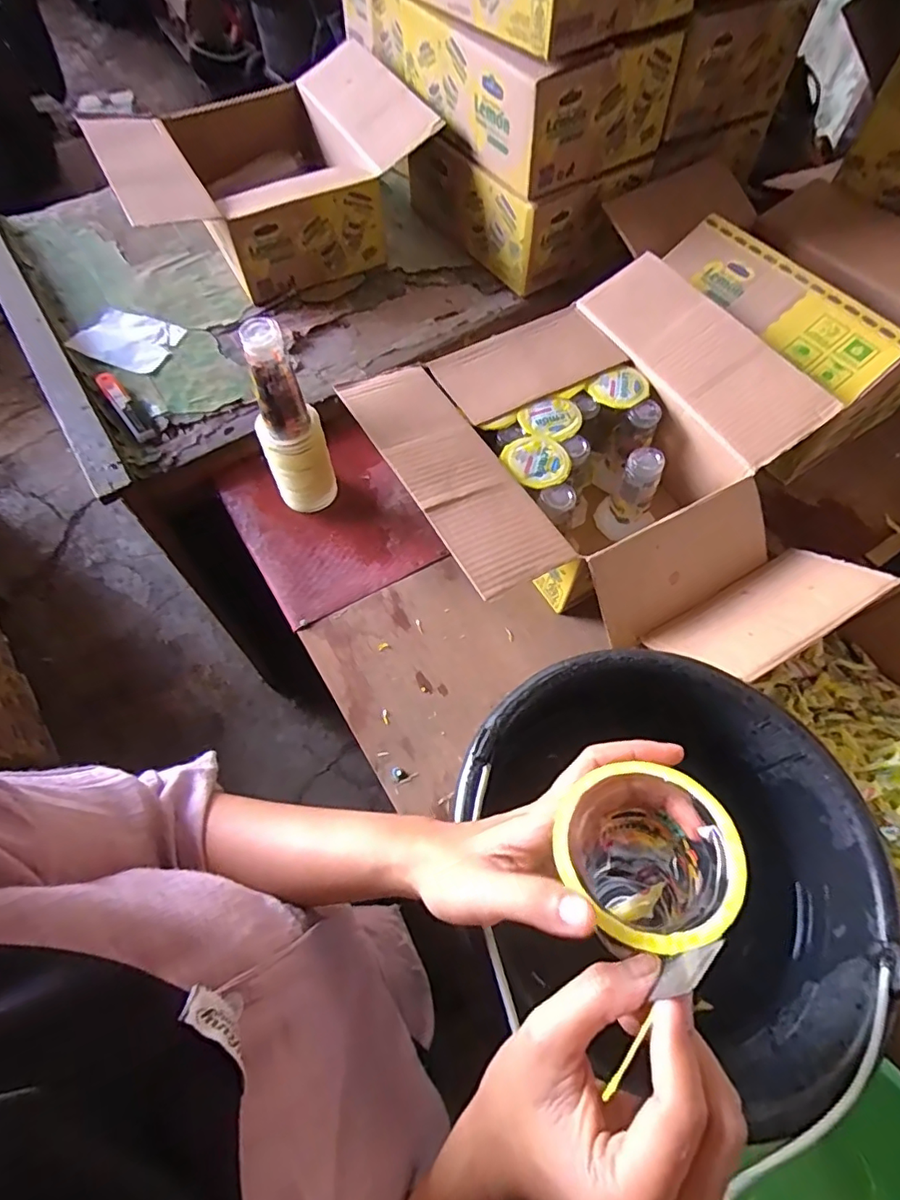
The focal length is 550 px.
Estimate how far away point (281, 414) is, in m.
0.61
